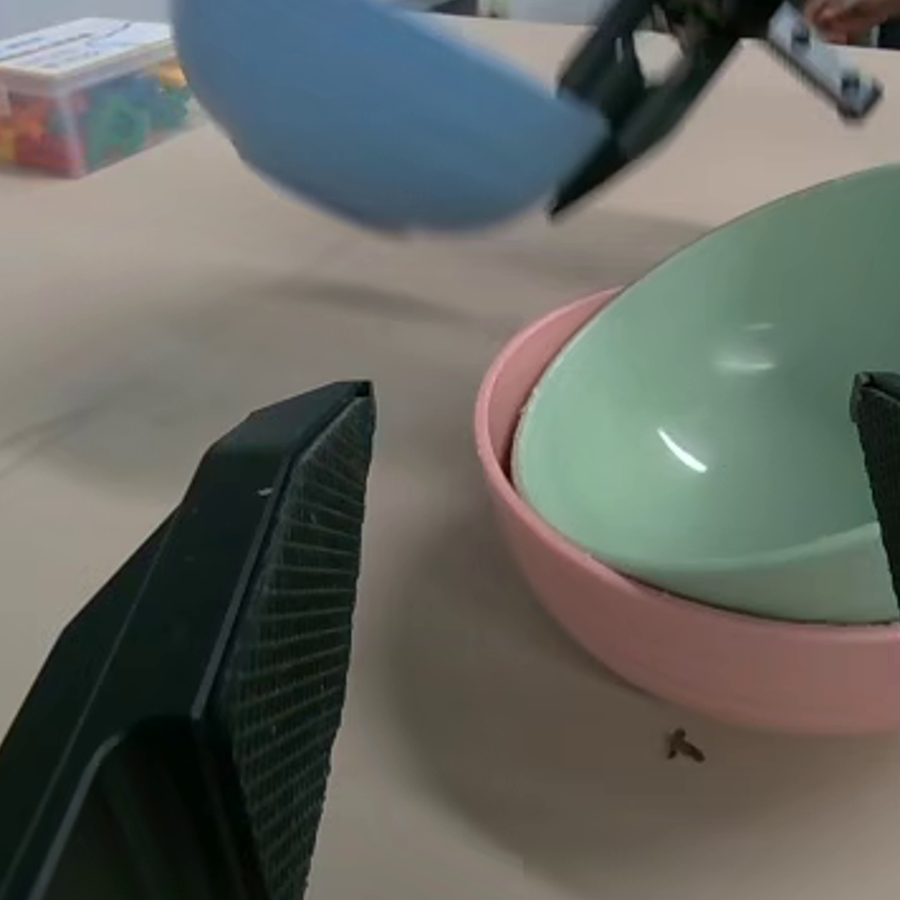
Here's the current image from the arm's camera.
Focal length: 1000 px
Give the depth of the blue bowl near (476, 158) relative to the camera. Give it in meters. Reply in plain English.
Looking through the camera, the blue bowl near (476, 158) is about 0.261 m away.
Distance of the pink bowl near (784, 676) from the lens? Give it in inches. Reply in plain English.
Along the camera's viewing axis, the pink bowl near (784, 676) is 6.7 in out.
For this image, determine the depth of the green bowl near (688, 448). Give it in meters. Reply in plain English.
The range from the camera to the green bowl near (688, 448) is 0.273 m.
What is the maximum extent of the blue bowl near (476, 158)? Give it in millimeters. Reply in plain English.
In the real world, the longest dimension of the blue bowl near (476, 158) is about 109 mm.
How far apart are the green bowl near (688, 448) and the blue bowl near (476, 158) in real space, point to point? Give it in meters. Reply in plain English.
The Euclidean distance from the green bowl near (688, 448) to the blue bowl near (476, 158) measures 0.097 m.
